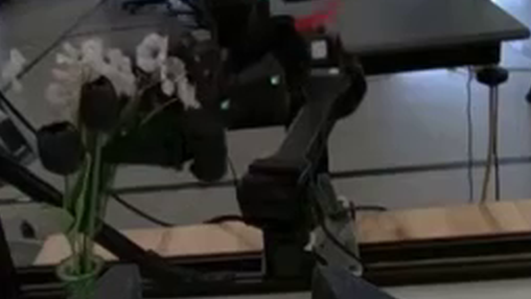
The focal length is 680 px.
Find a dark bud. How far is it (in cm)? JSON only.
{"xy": [57, 139], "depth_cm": 52.3}
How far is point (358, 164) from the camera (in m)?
3.067
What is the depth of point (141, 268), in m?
0.827
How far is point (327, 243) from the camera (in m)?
0.798
